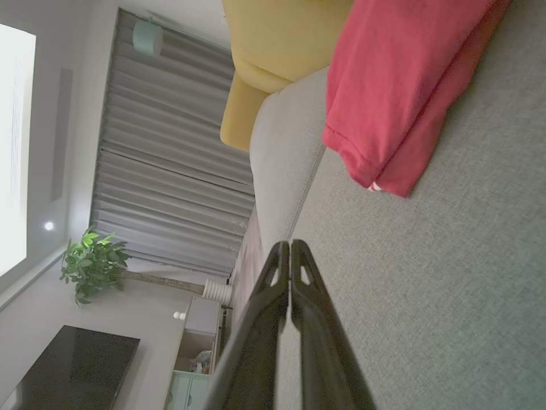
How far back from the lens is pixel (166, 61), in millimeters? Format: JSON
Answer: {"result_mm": 3236}
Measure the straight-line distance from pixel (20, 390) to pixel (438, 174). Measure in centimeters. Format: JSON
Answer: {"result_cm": 292.4}
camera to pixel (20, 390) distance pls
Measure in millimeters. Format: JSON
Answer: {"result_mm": 1912}
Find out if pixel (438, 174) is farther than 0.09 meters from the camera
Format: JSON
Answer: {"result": true}
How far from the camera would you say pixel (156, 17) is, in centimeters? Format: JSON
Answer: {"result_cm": 289.7}
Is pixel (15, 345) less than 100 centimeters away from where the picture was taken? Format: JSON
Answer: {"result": false}
